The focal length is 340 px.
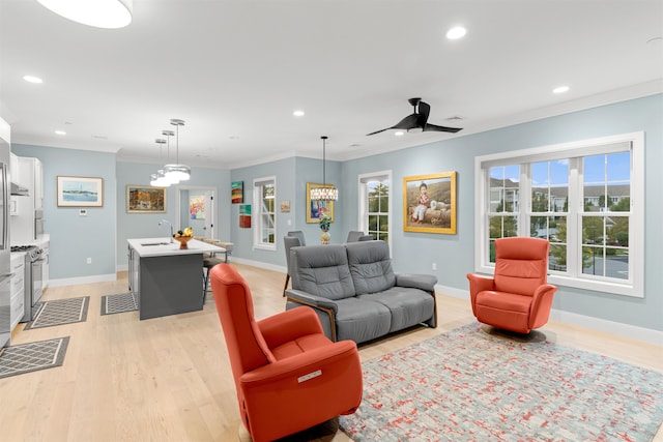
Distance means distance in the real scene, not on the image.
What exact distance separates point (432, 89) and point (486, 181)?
2104 mm

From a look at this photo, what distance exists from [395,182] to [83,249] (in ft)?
19.8

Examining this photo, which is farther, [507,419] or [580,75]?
[580,75]

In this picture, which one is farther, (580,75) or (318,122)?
(318,122)

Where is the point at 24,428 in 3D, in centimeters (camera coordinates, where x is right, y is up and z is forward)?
(-196, -132, 217)

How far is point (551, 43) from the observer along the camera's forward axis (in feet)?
8.94

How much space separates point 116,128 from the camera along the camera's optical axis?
17.4 feet

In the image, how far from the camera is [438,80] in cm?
346

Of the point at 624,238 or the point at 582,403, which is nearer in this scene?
the point at 582,403

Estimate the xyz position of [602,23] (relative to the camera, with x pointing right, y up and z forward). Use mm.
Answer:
(1931, 1410, 2426)

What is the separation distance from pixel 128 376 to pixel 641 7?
4661 millimetres

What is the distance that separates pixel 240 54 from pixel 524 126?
382cm

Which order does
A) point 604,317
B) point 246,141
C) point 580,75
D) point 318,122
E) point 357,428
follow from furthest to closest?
point 246,141 > point 318,122 > point 604,317 > point 580,75 > point 357,428

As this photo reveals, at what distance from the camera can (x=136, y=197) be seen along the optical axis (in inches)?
319

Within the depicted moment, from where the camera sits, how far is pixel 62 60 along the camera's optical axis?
2951 millimetres

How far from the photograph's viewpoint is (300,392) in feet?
6.15

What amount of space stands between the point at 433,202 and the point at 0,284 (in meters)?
5.58

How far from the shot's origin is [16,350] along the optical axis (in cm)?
333

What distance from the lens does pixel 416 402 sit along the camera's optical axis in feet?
8.07

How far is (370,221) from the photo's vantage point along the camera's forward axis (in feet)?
24.1

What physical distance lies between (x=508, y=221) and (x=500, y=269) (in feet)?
3.79

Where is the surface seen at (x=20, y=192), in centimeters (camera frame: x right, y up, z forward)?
(-407, 38, 445)

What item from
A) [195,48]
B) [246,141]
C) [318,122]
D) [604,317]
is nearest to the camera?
[195,48]
